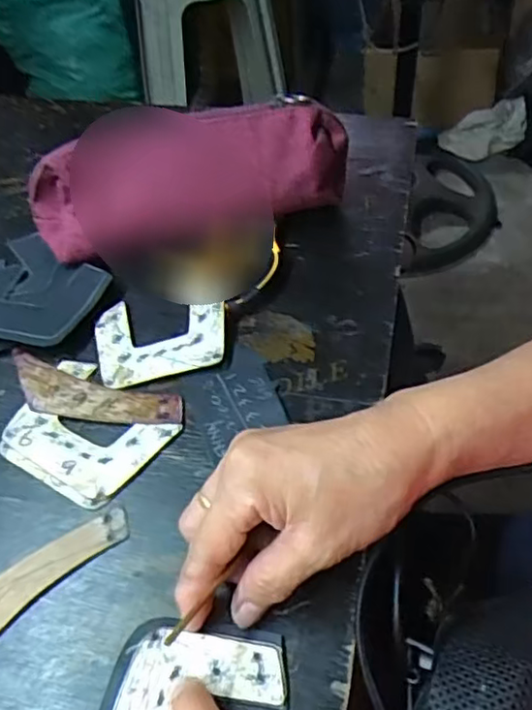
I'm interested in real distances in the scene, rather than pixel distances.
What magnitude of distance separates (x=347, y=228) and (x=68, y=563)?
0.300 metres

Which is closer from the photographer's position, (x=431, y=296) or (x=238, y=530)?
(x=238, y=530)

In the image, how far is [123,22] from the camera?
70.83 inches

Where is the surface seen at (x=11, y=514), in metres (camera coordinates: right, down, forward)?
(-0.140, 0.088, 0.355)

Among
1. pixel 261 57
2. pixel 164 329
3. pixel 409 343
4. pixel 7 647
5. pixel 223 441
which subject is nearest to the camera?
pixel 7 647

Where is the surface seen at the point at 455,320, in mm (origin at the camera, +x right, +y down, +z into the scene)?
(408, -75, 1383)

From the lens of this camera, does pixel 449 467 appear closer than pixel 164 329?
Yes

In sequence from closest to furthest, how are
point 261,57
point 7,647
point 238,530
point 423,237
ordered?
point 238,530, point 7,647, point 423,237, point 261,57

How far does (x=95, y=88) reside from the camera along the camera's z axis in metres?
1.733

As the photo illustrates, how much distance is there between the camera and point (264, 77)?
1.773 meters

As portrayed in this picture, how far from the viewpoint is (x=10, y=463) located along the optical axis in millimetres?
375

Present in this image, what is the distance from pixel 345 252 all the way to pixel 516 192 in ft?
4.305

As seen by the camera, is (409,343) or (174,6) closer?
(409,343)

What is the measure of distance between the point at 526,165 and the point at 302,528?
1.626 m

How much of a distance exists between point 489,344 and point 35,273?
3.623 ft

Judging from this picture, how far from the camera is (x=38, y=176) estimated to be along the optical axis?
0.445 meters

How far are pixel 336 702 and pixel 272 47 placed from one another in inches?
65.77

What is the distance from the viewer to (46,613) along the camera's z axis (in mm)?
321

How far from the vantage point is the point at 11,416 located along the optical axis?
1.301ft

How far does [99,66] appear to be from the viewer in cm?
173.5

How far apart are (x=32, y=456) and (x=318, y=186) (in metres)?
0.267

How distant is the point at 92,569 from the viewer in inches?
13.12

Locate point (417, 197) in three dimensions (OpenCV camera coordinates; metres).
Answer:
(0.356, -0.371, 1.510)
